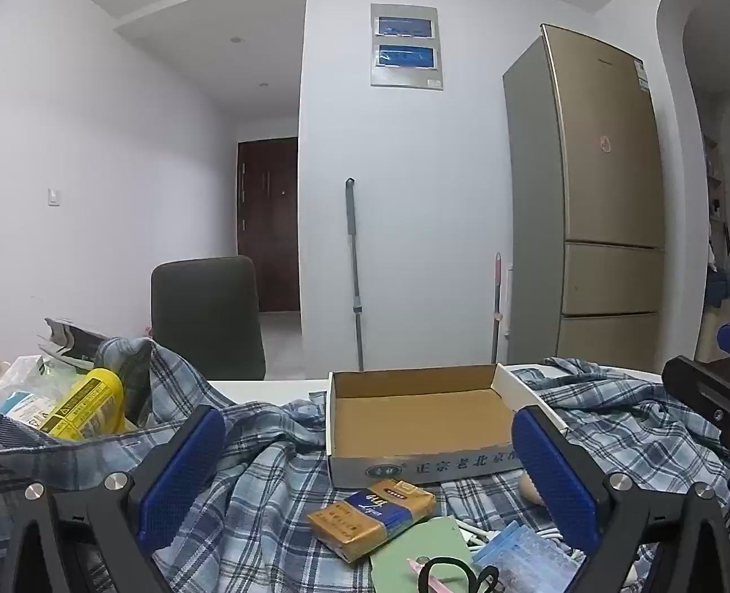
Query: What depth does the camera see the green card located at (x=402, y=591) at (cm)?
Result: ~15.9 centimetres
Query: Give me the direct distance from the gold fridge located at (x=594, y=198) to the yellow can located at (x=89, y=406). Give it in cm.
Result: ~131.2 centimetres
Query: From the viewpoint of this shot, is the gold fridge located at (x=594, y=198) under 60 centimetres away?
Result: nope
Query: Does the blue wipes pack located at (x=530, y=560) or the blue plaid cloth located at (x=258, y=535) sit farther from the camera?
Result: the blue plaid cloth
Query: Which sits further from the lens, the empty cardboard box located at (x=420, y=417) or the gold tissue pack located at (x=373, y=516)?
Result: the empty cardboard box
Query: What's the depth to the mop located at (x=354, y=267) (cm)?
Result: ~148.3 centimetres
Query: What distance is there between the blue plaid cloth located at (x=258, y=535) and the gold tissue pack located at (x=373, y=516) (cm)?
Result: ~9.2 centimetres
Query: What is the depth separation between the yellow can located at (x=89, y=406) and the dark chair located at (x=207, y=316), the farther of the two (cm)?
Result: ~81.1 centimetres
